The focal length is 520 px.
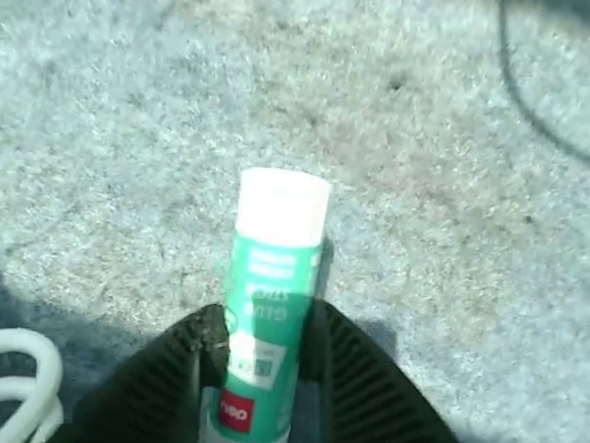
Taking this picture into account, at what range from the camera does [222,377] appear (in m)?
0.12

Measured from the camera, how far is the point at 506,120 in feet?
0.54

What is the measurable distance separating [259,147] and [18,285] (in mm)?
94

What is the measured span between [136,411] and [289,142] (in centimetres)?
10.1

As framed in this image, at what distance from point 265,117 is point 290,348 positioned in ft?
0.26

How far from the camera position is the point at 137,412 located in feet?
0.29

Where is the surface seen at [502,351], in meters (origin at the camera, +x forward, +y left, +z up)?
(0.175, -0.069, -0.044)

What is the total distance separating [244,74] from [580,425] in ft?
0.53

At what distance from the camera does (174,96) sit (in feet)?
0.55

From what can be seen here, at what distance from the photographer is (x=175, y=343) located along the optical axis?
0.359ft

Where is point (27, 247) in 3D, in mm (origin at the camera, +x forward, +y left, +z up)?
(174, 90, -9)

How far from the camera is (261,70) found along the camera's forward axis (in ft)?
0.54

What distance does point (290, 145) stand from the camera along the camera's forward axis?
0.550 ft

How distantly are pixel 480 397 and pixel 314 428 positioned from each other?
0.06 m

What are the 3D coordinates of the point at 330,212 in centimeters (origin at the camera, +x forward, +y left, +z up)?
(17.0, -1.2, 0.3)

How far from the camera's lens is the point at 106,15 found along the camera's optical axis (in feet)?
0.54

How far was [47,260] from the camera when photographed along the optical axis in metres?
0.17

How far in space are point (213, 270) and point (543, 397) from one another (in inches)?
4.70
